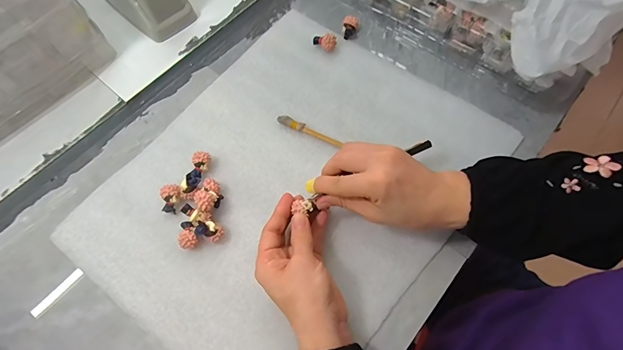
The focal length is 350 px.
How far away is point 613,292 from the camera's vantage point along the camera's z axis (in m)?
0.228

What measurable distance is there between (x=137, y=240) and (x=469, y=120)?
0.393 m

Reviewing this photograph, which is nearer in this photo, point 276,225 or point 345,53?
point 276,225

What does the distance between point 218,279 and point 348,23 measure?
35.9cm

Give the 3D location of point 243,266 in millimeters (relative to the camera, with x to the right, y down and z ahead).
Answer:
(-68, 91, 350)

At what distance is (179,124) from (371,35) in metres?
0.283

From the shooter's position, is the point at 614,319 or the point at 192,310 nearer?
the point at 614,319

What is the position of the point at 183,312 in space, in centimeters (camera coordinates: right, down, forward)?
(-12.1, 13.1, 33.4)

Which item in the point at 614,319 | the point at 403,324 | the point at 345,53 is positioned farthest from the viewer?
the point at 345,53

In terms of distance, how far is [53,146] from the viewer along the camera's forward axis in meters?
0.419

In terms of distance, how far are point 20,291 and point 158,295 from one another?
141mm

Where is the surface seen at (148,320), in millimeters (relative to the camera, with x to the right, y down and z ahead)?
(-153, 137, 330)

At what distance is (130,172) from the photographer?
0.397 m

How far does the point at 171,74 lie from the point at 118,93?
0.227 feet

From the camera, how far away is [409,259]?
1.151 feet

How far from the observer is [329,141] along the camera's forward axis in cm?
40.4

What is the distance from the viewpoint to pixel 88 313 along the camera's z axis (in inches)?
13.22

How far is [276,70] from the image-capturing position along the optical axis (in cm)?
45.2

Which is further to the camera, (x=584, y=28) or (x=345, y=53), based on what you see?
(x=345, y=53)

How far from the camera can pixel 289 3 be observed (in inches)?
20.18

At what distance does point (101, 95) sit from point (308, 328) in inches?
15.28

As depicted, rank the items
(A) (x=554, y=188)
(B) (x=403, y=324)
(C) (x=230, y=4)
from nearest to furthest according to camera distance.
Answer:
(A) (x=554, y=188) → (B) (x=403, y=324) → (C) (x=230, y=4)

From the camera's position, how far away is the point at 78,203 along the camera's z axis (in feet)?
1.255
